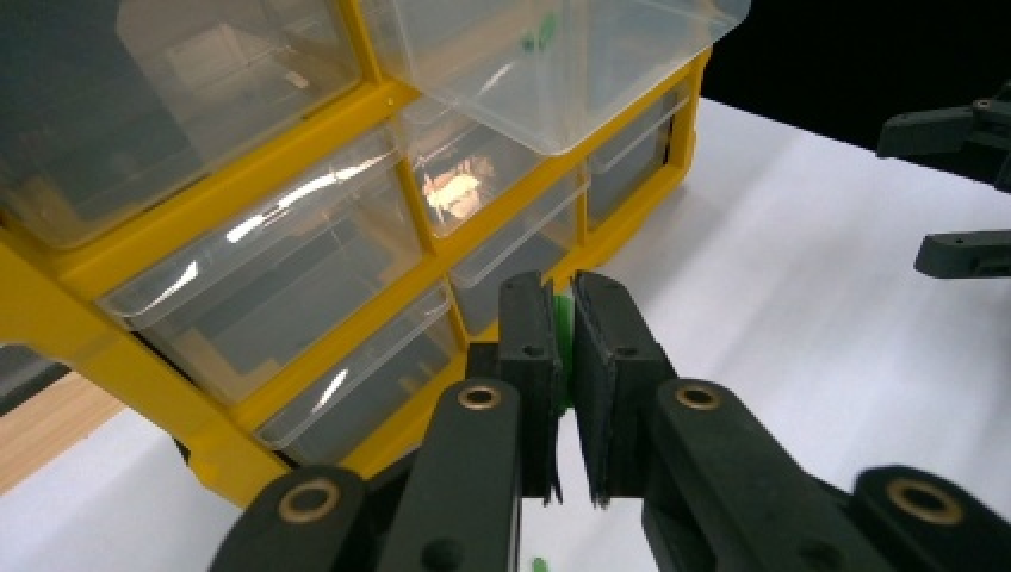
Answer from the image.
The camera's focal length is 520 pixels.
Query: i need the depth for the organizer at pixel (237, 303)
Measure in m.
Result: 0.199m.
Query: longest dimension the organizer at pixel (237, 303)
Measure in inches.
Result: 4.3in.
